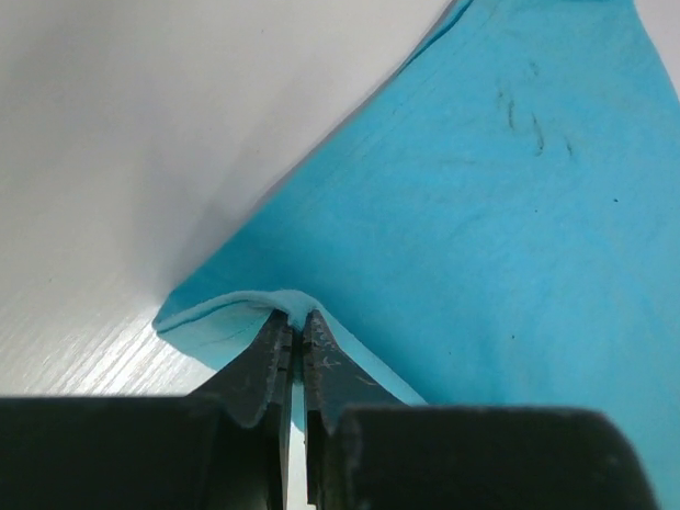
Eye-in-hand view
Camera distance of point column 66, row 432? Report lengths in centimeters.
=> 3.1 centimeters
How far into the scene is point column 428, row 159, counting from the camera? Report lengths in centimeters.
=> 25.2 centimeters
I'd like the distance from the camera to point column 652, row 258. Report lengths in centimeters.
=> 33.8 centimeters
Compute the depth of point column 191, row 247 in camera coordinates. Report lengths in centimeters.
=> 21.0 centimeters
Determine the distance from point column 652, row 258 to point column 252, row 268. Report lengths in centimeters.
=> 28.0 centimeters
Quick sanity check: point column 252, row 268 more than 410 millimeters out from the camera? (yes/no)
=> no
